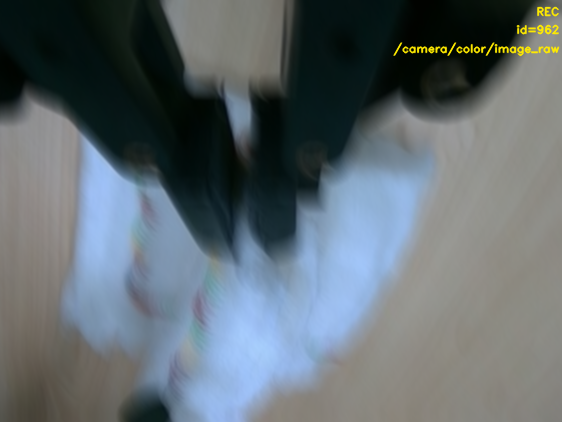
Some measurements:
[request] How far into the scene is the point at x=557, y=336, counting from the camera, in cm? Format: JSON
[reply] {"estimate_cm": 26.3}
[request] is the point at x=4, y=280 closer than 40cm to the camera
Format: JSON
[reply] {"estimate": true}
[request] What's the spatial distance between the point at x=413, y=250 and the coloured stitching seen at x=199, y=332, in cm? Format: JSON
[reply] {"estimate_cm": 13.1}
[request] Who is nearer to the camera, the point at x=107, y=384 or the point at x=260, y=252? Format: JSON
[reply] {"estimate": "point at x=260, y=252"}
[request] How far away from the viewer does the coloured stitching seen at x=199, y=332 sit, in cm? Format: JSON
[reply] {"estimate_cm": 12.2}
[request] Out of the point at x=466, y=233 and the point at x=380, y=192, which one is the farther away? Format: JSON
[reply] {"estimate": "point at x=466, y=233"}
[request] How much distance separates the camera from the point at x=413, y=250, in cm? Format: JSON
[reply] {"estimate_cm": 20.7}
